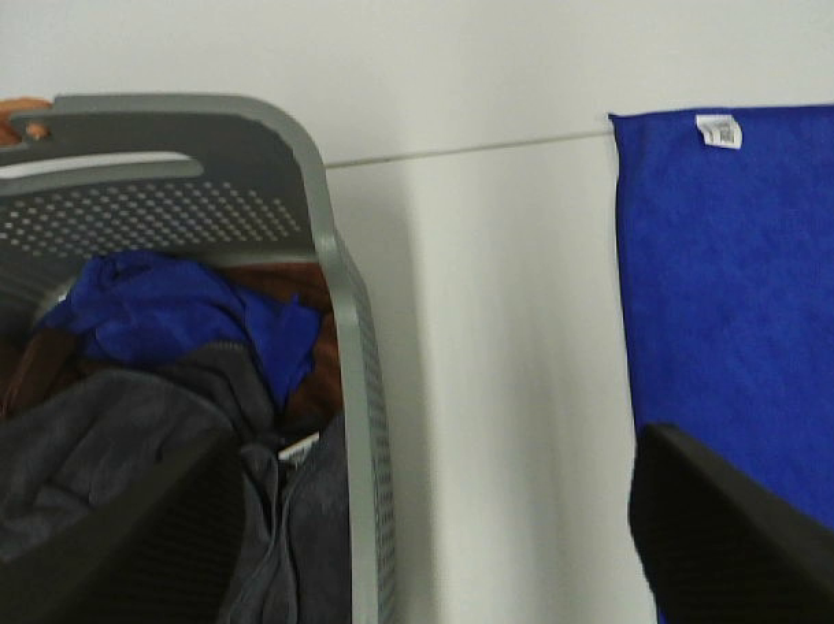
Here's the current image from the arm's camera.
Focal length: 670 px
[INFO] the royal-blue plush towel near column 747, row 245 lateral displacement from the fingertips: 22cm to the right
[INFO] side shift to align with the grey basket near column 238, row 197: 11cm to the left
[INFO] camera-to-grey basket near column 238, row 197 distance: 39cm
